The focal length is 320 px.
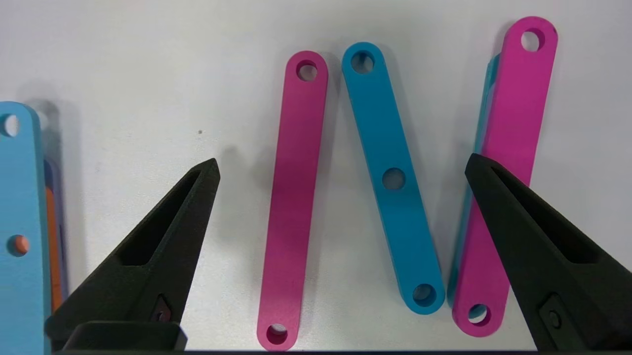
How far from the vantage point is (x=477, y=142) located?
13.8 cm

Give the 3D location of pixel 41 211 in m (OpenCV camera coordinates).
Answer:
(-0.116, 0.013, 0.133)

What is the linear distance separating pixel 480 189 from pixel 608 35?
98 millimetres

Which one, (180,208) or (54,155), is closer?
(180,208)

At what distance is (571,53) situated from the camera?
13.9 centimetres

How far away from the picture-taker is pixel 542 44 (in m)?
0.130

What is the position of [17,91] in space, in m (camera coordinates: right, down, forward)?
(-0.135, -0.040, 0.143)

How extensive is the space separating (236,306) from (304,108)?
0.301ft

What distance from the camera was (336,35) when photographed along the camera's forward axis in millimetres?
140

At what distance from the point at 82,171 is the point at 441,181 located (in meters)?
0.160

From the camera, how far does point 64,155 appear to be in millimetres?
143

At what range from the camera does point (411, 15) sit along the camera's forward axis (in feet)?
0.458

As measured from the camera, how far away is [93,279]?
2.88 inches

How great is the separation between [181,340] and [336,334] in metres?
0.093

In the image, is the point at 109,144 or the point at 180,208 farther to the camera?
the point at 109,144

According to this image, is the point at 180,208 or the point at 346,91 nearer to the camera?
the point at 180,208

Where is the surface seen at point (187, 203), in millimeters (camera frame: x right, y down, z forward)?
(-39, 7, 97)

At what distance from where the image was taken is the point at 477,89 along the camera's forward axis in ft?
0.458

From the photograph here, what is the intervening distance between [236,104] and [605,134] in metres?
0.162

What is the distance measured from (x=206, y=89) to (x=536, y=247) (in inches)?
5.30

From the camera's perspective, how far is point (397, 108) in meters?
0.140
